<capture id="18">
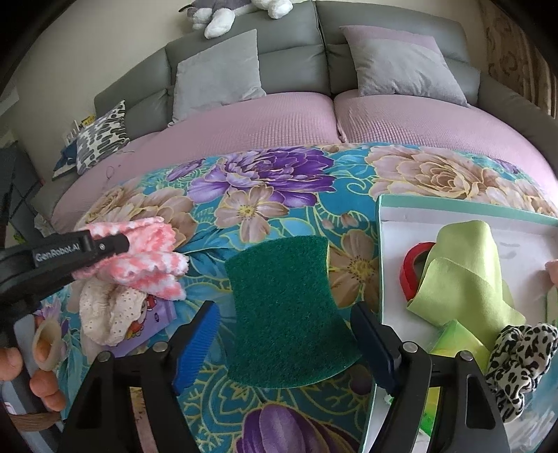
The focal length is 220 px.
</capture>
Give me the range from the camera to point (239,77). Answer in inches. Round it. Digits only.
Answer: 23
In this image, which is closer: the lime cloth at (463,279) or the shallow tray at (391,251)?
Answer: lime cloth
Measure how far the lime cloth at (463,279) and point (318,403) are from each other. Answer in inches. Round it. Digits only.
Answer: 5
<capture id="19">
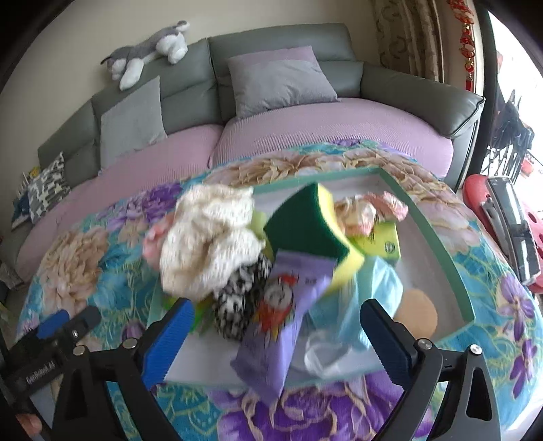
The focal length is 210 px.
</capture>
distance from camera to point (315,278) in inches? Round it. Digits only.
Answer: 5
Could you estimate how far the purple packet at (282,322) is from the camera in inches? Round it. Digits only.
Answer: 5
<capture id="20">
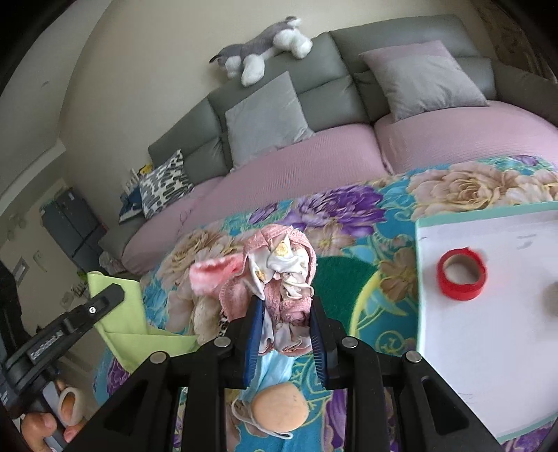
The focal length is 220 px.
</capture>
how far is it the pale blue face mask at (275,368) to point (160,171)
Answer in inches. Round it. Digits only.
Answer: 55
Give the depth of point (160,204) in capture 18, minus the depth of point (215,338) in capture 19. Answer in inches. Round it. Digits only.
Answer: 4
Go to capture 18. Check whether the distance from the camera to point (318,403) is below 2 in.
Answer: No.
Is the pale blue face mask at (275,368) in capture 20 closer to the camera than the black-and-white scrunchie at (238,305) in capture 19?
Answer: No.
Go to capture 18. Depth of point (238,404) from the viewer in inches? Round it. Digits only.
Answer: 4
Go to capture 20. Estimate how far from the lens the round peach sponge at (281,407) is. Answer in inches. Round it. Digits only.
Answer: 6
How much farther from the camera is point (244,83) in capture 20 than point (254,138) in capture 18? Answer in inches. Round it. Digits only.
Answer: 17
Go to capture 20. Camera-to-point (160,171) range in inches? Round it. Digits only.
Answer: 46
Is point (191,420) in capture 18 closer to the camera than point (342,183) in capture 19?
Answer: Yes.
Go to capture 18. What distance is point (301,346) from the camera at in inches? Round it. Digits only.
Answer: 4
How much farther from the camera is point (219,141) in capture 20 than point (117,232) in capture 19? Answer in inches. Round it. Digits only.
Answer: 30
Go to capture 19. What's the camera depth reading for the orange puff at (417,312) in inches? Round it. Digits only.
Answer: 5
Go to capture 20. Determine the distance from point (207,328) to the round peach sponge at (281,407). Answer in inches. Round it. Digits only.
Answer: 6
